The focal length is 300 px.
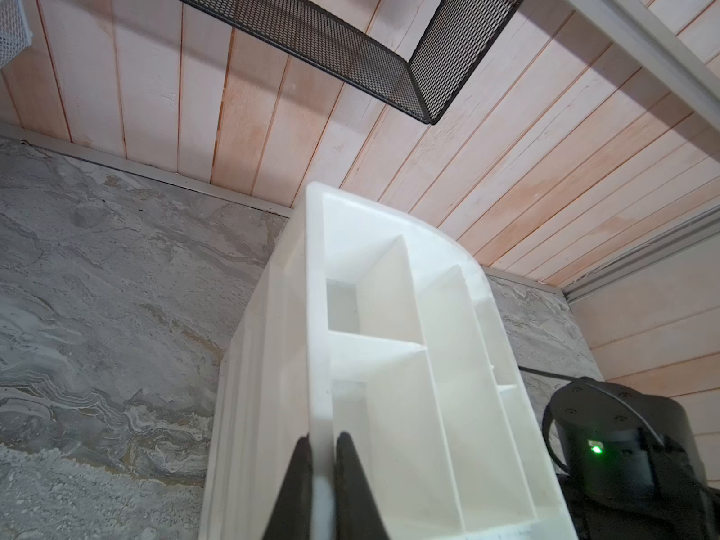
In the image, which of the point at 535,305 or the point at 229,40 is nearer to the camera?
the point at 229,40

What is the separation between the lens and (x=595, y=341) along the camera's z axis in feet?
2.578

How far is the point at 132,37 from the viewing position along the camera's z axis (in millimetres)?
312

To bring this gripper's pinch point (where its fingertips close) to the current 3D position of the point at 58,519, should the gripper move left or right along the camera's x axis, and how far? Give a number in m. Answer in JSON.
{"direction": "left", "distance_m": 0.224}

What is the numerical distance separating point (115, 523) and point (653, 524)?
38.1 centimetres

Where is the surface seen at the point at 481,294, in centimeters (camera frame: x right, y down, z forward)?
(8.4, 1.6, 22.6)

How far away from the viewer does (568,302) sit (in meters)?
0.845

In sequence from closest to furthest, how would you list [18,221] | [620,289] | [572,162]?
1. [18,221]
2. [572,162]
3. [620,289]

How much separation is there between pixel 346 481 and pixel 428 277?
17.5 cm

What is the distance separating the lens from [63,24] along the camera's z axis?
0.292 m

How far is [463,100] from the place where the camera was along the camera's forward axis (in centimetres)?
43.4

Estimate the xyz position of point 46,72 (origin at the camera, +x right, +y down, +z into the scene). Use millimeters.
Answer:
(-369, -218, 318)

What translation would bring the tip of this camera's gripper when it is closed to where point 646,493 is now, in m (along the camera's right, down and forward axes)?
(0.186, 0.077, 0.112)

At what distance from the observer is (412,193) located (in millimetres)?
542

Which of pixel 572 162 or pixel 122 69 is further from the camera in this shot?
pixel 572 162

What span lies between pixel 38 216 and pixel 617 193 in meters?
0.874

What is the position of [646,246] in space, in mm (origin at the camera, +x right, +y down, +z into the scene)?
(608, -45, 730)

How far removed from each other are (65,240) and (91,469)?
22.6 centimetres

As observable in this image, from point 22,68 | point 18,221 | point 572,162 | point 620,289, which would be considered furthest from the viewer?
point 620,289

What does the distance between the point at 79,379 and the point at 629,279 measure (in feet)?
3.272

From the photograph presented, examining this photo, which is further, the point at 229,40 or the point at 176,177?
the point at 176,177

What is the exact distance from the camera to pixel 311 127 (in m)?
0.423

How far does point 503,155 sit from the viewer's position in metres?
0.511

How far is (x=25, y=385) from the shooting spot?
0.230m

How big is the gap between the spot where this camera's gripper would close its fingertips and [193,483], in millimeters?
256

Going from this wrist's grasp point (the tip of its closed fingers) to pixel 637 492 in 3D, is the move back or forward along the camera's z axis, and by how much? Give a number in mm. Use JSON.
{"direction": "forward", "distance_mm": 114}

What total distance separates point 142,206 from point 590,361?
2.903ft
